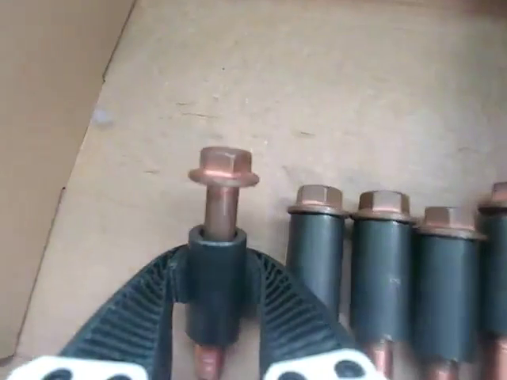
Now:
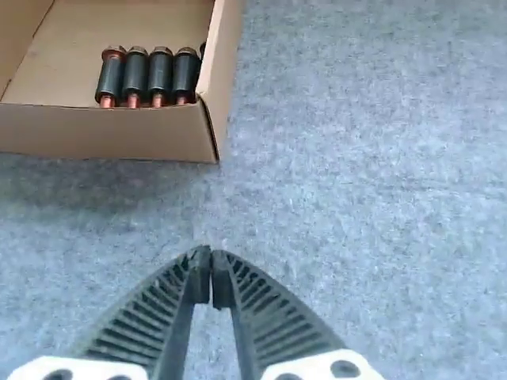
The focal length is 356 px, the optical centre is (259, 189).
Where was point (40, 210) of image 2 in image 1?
out of view
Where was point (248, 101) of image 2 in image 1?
out of view
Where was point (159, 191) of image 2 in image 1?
out of view
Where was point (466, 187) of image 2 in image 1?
out of view
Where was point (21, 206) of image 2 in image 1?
out of view
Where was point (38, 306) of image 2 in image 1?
out of view
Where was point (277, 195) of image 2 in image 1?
out of view
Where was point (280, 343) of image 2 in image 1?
on the gripper
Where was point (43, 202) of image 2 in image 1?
out of view
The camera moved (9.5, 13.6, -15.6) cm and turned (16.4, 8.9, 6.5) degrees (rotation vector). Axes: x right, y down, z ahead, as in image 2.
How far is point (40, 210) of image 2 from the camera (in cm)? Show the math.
In image 1: out of view, so can't triangulate
Depth: about 23.7 cm
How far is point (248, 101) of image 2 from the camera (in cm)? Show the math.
In image 1: out of view, so can't triangulate
Depth: about 25.8 cm
